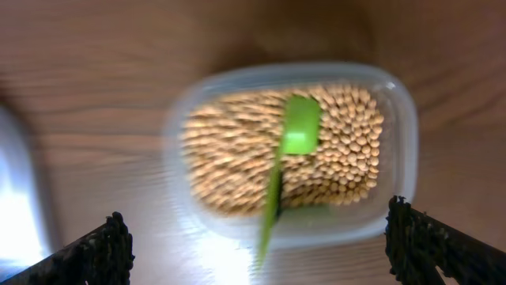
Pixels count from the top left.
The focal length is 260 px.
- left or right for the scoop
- Aligning the TCP with the scoop requires a shift to the right.
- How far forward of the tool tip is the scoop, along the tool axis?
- The remaining forward travel before the fingers are even with the scoop is 4.0 inches.
